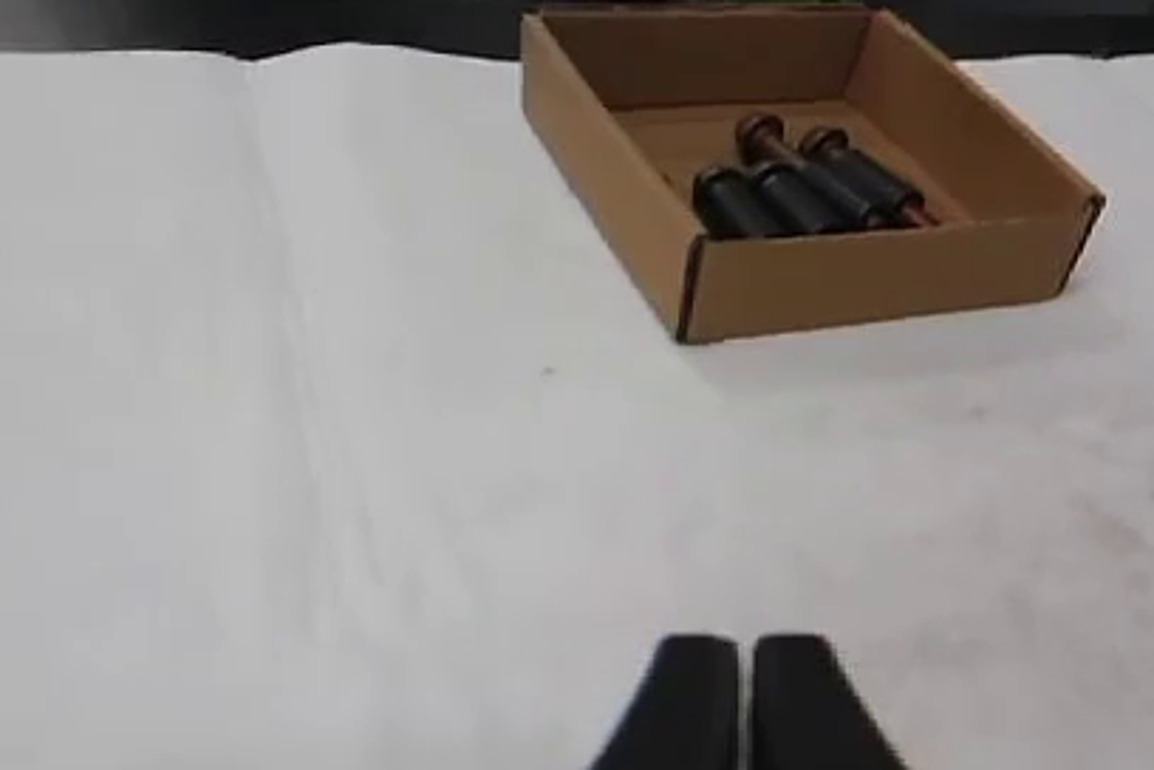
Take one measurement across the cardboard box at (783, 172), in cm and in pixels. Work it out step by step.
Physical span ≈ 17.2 cm
Edge pixels: (566, 176), (1072, 169)
Span in pixels = √((1072 − 566)² + (176 − 169)²) = 506 px
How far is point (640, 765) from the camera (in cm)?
9.2
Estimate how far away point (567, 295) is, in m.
0.427
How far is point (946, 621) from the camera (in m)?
0.343
